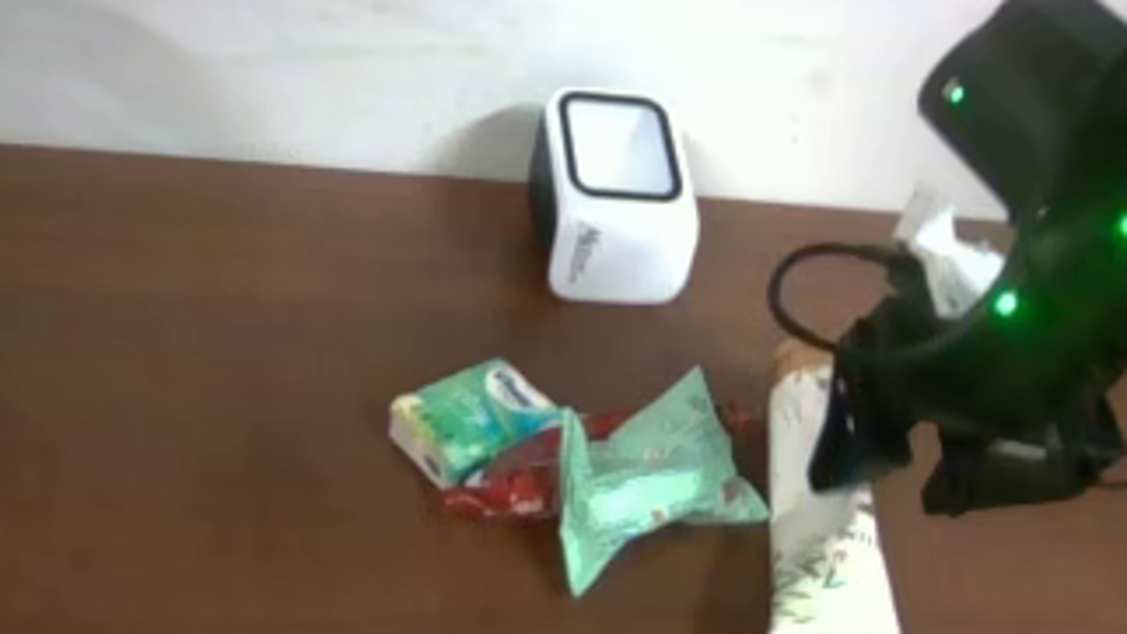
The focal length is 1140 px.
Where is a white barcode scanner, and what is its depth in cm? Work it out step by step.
Pixel: (610, 187)
Edge pixels: (614, 96), (614, 302)
Span in pixels = 302 - 96 = 206 px
Physical span ≈ 13.3 cm
Distance from the camera = focal length × physical span / span in pixels = 1140 × 13.3 / 206 = 73.6 cm
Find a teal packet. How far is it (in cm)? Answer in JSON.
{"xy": [649, 481], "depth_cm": 55.2}
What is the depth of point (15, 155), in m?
0.739
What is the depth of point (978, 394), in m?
0.457
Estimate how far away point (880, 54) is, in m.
0.775
